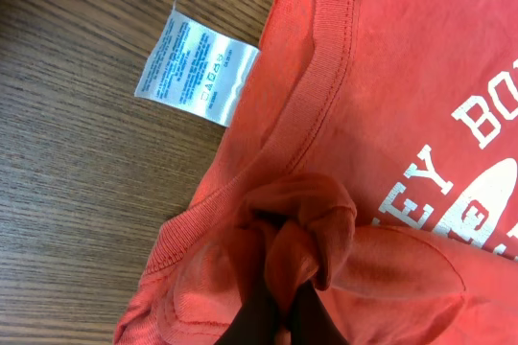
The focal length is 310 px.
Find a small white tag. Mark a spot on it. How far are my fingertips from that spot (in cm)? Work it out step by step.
Where the fingertips would meet: at (283, 283), depth: about 9.5 cm
Small white tag: at (200, 63), depth: about 12.3 cm
Ahead = object depth - fingertip depth = 12.3 - 9.5 = 2.8 cm
Right of the fingertips: about -3.3 cm
Down from the fingertips: about -7.7 cm
Total distance = sqrt(ahead^2 + right^2 + down^2) = sqrt(2.8^2 + (-3.3)^2 + (-7.7)^2) = 8.8 cm
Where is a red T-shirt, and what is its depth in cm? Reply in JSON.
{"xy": [416, 97], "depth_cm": 16.6}
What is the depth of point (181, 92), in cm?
12.4
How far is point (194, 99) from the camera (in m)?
0.127
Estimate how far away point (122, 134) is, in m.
0.122
